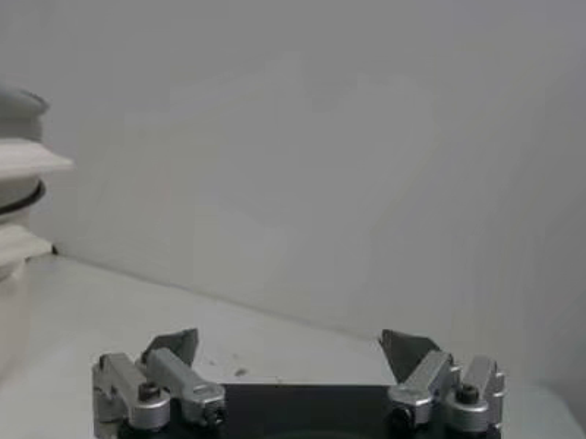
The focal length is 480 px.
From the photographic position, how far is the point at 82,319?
19.50 inches

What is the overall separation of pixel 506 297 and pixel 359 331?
0.570 feet

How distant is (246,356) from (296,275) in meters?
0.138

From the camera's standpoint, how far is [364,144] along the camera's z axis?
1.823 feet

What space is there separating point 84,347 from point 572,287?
1.714ft

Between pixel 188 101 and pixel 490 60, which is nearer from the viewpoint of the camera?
pixel 490 60

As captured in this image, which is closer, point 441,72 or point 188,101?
point 441,72

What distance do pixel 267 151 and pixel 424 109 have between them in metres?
0.184

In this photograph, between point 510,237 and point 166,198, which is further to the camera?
point 166,198

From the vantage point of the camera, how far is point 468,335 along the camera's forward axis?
1.894 ft

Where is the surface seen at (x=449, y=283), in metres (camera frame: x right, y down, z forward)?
(0.182, 0.075, 0.569)

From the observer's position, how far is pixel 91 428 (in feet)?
1.134

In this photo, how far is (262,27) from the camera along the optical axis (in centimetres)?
55.3

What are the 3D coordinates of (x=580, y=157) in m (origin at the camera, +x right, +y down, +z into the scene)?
(0.303, -0.066, 0.520)

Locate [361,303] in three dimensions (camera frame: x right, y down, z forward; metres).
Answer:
(0.083, 0.103, 0.592)

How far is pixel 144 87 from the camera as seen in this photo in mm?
592

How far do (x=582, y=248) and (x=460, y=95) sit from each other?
0.700 ft

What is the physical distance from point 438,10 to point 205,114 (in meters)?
0.285

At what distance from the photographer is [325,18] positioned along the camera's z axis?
539mm

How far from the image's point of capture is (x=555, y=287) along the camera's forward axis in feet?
1.805

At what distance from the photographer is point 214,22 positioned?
562mm
